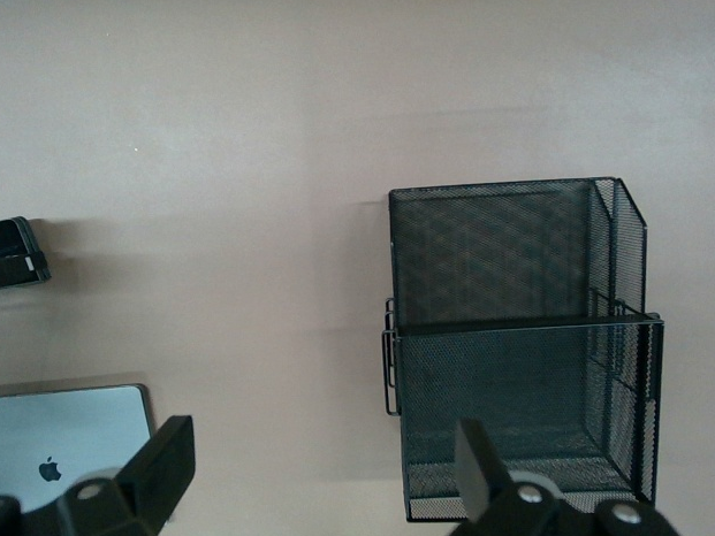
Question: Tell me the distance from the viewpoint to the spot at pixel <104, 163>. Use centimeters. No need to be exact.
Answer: Close to 55 centimeters.

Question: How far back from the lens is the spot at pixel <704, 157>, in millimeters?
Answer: Roughly 523 millimeters from the viewpoint.

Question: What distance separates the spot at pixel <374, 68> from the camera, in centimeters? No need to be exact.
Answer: Roughly 52 centimeters from the viewpoint.

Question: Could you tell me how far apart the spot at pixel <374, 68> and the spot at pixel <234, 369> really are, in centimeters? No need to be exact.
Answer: My estimate is 42 centimeters.

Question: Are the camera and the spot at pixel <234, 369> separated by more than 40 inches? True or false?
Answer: false

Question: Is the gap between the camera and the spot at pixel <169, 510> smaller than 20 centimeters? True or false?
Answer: true

